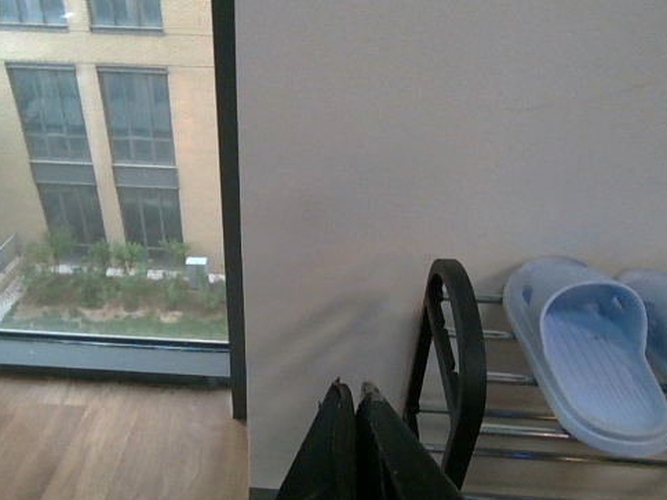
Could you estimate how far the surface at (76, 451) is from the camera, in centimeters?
96 centimeters

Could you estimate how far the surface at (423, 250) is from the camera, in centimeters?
57 centimeters

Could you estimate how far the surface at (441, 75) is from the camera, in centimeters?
49 centimeters

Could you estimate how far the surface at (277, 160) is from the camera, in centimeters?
52 centimeters

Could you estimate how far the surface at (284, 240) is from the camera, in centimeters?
56 centimeters

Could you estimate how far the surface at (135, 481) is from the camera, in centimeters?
91 centimeters

